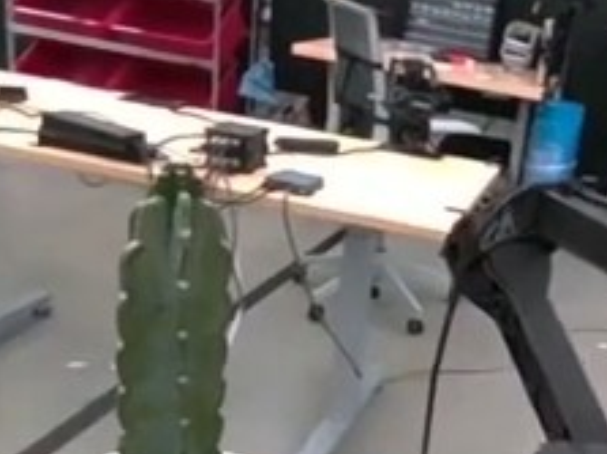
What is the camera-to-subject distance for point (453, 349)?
3.099 metres

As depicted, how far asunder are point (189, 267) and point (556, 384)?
0.963 ft

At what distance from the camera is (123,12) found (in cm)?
525.2

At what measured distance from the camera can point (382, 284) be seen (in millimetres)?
3487

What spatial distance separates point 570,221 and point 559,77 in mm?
3680

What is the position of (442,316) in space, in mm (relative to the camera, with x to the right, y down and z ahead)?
(531, 341, 3333)

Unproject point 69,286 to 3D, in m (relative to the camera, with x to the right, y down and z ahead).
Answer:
(-0.829, 0.234, 3.490)

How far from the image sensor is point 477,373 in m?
2.947

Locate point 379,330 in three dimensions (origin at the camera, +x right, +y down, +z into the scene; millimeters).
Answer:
(280, 374, 3192)

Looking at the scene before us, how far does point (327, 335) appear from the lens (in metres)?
3.092

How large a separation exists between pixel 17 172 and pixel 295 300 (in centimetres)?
196.9

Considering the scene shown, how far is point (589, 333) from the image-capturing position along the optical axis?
340.5cm

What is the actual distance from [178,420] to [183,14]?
15.674ft

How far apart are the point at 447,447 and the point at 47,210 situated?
95.87 inches

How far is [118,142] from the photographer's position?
2.226m

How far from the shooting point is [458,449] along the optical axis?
8.155ft

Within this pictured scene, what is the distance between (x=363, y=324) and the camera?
2667 mm
